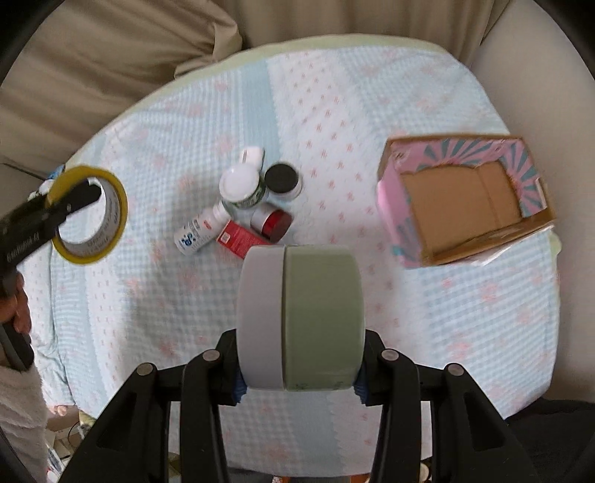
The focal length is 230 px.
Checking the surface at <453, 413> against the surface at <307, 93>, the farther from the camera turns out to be the surface at <307, 93>.
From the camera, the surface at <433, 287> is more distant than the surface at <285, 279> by 9 inches.
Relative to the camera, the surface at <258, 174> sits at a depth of 13 inches.
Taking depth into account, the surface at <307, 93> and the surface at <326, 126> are 4 inches apart.
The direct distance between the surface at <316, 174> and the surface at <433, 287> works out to 11 inches.
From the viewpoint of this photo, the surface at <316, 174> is 15 inches away.
